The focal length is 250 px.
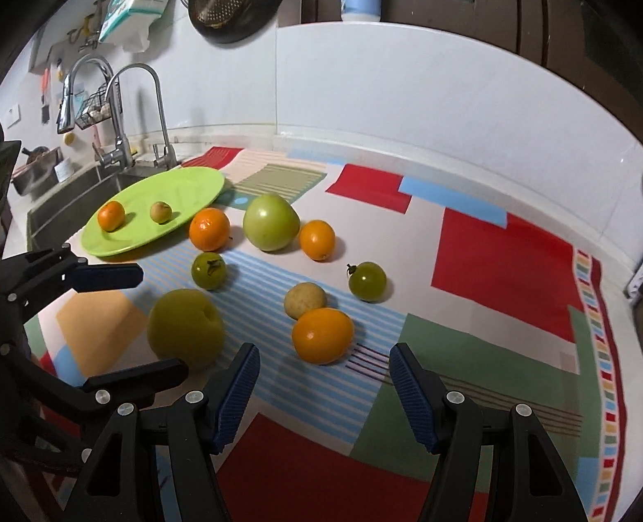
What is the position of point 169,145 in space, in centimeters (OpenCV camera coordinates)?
(-31.8, -24.8, 42.2)

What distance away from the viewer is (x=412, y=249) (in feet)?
0.782

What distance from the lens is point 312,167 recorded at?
1.210 ft

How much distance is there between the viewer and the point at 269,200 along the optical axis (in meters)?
0.205

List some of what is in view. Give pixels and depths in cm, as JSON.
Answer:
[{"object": "large yellow-green fruit", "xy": [185, 326], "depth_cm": 11.7}, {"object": "big green tomato", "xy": [271, 222], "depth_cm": 20.1}, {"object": "small tan fruit", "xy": [160, 211], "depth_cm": 24.5}, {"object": "orange", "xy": [323, 334], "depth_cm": 13.5}, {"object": "green plate", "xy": [185, 192], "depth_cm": 31.9}]

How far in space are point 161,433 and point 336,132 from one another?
415 mm

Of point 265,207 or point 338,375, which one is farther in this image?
point 265,207

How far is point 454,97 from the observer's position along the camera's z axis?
253mm

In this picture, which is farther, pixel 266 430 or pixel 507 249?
pixel 507 249

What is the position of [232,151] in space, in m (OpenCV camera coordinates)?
(-0.168, -0.211, 0.432)

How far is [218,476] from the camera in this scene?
0.090 meters

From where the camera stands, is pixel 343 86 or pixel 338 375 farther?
pixel 343 86

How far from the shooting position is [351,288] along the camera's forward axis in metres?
0.184

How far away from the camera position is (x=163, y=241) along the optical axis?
0.781ft

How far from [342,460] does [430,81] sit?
1.327 feet

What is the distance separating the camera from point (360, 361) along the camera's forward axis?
15.0 cm

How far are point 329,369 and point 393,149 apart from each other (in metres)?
0.320

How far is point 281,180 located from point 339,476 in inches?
13.53
